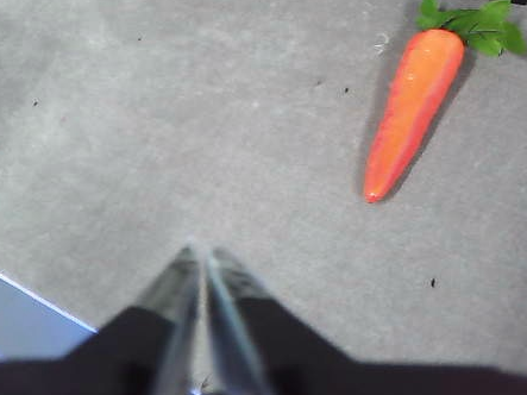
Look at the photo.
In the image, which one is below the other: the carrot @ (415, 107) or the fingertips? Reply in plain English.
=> The fingertips appear below the carrot @ (415, 107) in the image.
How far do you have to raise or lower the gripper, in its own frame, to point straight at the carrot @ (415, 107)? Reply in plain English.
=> The up/down offset of the carrot @ (415, 107) from the tool axis, in the gripper's frame, is 3.6 cm down.
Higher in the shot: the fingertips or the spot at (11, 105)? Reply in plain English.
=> The spot at (11, 105) is higher in the shot.
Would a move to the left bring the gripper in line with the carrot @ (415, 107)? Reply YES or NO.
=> NO
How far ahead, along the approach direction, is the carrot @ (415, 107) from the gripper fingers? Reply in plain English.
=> Depth-wise, along the approach, the carrot @ (415, 107) lies in front of the fingers by 25.2 cm.
